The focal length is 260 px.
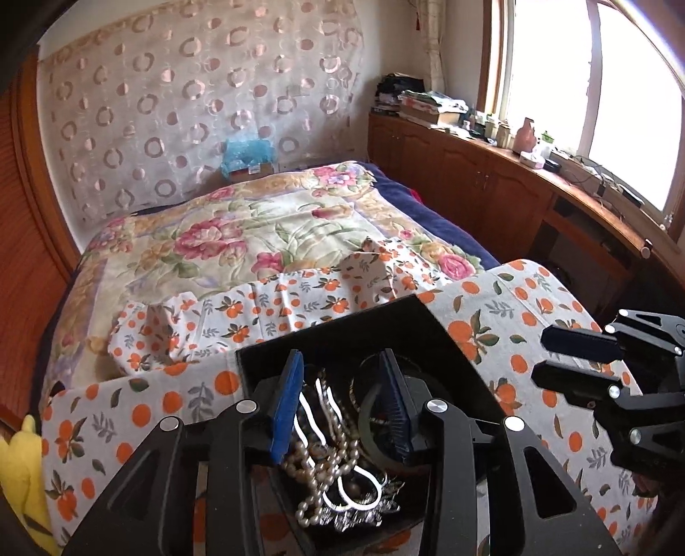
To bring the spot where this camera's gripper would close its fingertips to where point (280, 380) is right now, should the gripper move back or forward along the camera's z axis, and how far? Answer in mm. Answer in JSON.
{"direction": "back", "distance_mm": 32}

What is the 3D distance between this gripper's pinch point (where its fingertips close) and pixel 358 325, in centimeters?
4.4

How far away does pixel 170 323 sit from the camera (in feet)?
1.519

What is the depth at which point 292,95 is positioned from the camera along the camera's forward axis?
141.6 centimetres

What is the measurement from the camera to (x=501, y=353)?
210 mm

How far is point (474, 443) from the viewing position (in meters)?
0.060

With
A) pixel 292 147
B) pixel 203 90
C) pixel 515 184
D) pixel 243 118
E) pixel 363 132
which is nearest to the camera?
pixel 515 184

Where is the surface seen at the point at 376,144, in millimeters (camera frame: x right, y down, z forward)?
(272, -1156, 1839)

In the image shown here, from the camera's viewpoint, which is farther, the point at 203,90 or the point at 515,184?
the point at 203,90

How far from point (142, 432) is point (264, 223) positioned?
2.718 feet

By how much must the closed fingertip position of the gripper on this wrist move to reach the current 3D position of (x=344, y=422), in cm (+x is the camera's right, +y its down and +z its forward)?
(0.2, 4.9, 2.3)

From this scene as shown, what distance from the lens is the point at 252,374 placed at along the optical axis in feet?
0.476

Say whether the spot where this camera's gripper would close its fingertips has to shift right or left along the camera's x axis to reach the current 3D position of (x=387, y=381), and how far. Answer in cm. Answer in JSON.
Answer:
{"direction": "right", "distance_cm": 1.7}

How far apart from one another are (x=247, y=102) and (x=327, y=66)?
0.607 metres

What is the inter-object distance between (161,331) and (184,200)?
1.487 meters

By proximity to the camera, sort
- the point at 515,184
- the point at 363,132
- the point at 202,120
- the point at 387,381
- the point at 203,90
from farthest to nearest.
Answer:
1. the point at 363,132
2. the point at 202,120
3. the point at 203,90
4. the point at 515,184
5. the point at 387,381

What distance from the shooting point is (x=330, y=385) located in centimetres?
17.5

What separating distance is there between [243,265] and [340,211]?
42.5 centimetres

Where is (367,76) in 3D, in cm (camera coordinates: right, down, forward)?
(18.9, -161.7, 149.2)

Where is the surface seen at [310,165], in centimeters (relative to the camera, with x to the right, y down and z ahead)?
(-23.7, -94.9, 182.4)

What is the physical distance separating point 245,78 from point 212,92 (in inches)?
9.27

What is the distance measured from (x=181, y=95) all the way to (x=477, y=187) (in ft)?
6.109

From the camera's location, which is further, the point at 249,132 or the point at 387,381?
the point at 249,132

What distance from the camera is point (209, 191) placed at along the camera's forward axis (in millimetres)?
1612

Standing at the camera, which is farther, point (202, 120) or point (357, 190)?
point (202, 120)

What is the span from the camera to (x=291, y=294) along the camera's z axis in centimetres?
62.1

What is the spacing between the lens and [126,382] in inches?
6.64
